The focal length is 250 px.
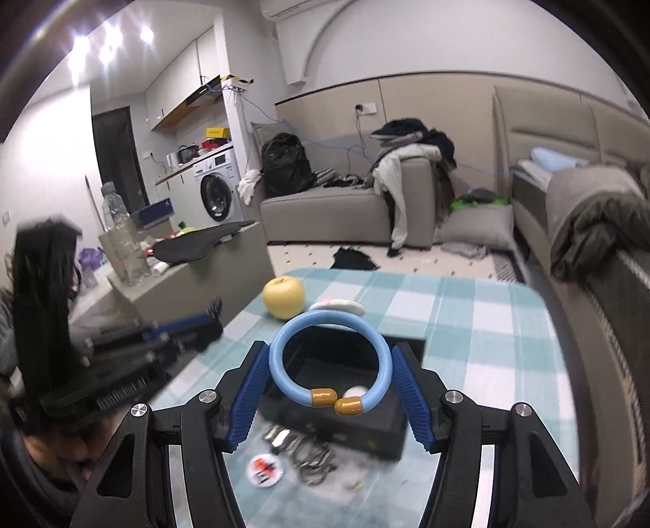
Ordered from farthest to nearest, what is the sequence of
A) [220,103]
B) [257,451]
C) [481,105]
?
1. [220,103]
2. [481,105]
3. [257,451]

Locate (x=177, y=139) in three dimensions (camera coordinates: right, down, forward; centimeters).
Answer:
(-216.8, -199.7, 259.0)

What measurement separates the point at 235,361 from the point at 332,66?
227.9 cm

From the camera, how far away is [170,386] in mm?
327

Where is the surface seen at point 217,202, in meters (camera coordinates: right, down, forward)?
(-1.124, -0.770, 2.183)

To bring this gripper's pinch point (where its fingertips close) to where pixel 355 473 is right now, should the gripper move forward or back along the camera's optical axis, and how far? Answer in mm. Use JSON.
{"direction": "forward", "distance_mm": 70}

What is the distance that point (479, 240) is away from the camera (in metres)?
1.183

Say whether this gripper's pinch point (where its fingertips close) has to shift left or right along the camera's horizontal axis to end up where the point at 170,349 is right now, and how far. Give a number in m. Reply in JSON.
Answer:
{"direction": "left", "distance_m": 0.104}

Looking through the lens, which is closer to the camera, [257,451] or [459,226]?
[257,451]

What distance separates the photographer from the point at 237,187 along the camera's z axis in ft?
5.373

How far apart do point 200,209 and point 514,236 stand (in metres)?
2.791

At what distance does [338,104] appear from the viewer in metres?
1.693

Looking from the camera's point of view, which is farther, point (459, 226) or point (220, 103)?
point (220, 103)

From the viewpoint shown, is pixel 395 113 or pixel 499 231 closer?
pixel 499 231

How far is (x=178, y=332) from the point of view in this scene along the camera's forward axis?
147 mm

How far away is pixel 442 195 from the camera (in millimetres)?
1680

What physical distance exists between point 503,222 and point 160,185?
3624 mm

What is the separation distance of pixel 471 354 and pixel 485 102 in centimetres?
188.0

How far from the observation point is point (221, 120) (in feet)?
7.166

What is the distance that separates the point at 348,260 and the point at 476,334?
3.511ft

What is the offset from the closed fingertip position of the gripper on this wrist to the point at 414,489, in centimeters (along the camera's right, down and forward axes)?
(7.8, 16.5, 4.1)

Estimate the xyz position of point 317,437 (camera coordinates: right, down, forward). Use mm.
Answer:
(-16, 164, 227)

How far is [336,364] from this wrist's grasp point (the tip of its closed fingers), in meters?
0.215

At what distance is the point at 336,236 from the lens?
1.545 metres

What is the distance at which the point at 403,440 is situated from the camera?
167mm

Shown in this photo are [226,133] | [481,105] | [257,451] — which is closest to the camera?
[257,451]

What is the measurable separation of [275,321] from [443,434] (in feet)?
1.359
